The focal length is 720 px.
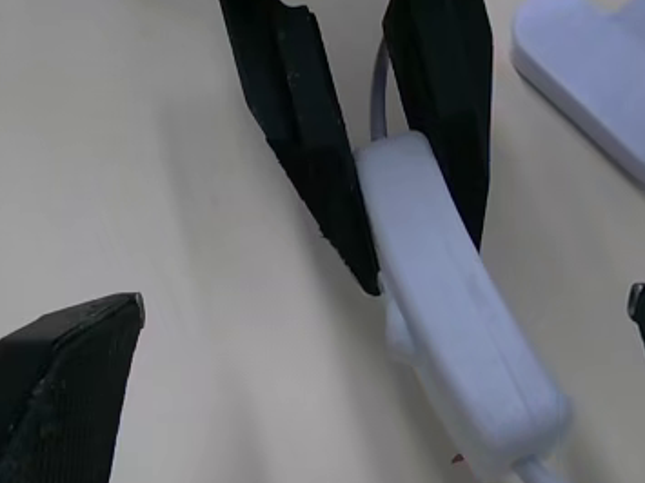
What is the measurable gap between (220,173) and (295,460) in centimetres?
8.6

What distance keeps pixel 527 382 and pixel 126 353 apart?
5.4 cm

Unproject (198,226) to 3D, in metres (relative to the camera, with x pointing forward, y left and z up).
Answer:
(0.204, 0.035, 0.004)

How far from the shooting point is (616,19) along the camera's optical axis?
8.70 inches

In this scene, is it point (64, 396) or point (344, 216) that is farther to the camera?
point (344, 216)

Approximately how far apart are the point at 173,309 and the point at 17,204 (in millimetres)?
56

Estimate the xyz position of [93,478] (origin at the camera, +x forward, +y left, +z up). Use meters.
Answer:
(0.082, 0.027, -0.028)

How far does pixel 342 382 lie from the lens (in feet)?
0.609

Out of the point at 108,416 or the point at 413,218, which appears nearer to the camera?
the point at 108,416

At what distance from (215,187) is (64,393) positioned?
0.139m

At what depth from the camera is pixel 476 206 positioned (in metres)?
0.132

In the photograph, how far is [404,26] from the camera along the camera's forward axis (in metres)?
0.136

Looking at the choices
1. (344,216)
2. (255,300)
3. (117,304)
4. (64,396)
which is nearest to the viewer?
(64,396)

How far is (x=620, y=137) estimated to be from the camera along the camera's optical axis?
0.214 m

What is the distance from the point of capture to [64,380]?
2.92 inches

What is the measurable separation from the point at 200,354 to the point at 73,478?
0.111 metres

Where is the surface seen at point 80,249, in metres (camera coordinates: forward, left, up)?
(0.198, 0.067, -0.002)

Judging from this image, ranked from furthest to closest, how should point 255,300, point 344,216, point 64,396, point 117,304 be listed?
point 255,300 > point 344,216 > point 117,304 > point 64,396

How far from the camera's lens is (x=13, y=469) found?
0.063m

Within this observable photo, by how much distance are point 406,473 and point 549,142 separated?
0.113 metres

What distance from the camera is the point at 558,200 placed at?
0.709 ft

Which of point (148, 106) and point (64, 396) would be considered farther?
point (148, 106)

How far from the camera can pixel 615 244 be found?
0.690ft
